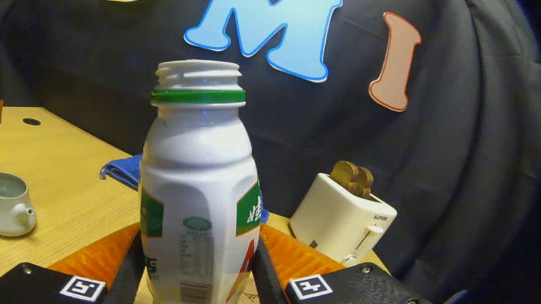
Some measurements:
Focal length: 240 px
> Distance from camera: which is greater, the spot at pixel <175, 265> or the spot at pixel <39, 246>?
Looks like the spot at pixel <39, 246>.
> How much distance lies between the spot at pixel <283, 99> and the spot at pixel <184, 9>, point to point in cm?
Roughly 35.3 cm in a straight line.
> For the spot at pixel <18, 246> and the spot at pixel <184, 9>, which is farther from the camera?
The spot at pixel <184, 9> is the farther one.
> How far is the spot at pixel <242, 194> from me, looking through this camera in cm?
Around 8.2 cm.
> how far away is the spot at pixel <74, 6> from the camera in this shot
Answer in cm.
I'd say 39.4 cm.
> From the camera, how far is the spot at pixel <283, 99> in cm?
52.1 cm from the camera.
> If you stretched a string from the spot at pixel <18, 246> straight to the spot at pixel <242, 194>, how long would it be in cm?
That's roughly 27.9 cm.
